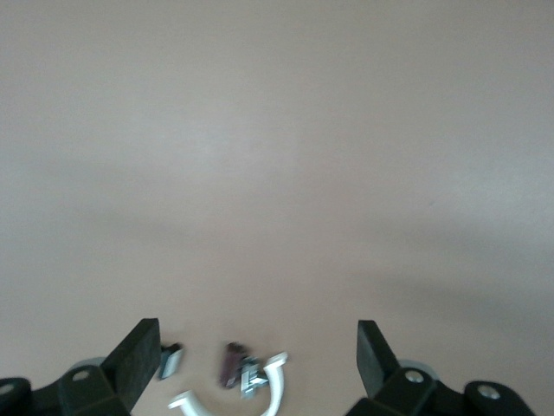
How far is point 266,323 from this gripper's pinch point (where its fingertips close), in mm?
360

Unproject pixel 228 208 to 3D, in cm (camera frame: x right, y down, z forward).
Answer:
(-7.6, -0.5, 50.2)

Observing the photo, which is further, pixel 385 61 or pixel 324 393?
pixel 324 393

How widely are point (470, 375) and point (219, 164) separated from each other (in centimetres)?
46.9

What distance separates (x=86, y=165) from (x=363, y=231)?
44.2cm

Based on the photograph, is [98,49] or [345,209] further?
[98,49]

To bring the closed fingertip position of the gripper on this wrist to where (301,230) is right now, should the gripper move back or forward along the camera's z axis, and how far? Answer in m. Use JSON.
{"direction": "forward", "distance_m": 0.324}

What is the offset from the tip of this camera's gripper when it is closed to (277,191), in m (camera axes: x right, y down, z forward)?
(0.007, -0.091, 0.324)

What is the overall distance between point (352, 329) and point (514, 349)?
0.219 meters

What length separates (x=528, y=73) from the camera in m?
0.426

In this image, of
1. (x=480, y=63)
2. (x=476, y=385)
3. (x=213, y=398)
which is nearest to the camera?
(x=476, y=385)

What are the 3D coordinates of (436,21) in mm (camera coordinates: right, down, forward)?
(206, -250, 437)

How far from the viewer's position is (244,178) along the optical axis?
494 millimetres

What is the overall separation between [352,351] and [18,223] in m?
0.582

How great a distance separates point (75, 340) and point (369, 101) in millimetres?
604

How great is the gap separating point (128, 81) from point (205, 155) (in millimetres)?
167

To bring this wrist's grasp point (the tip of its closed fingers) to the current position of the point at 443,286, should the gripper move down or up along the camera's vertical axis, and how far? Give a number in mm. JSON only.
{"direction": "down", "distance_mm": 42}

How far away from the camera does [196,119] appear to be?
1.634 ft

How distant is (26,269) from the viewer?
0.565 m

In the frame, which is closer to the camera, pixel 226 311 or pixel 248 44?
pixel 248 44

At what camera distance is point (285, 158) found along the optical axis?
1.583 ft

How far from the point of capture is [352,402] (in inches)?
19.58

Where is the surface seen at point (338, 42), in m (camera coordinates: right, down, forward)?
(0.080, -0.232, 0.458)

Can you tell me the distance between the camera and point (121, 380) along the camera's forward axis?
115 millimetres

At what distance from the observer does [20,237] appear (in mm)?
562

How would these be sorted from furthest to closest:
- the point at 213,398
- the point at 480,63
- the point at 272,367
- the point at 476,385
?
the point at 213,398, the point at 272,367, the point at 480,63, the point at 476,385

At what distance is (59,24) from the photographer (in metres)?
0.519
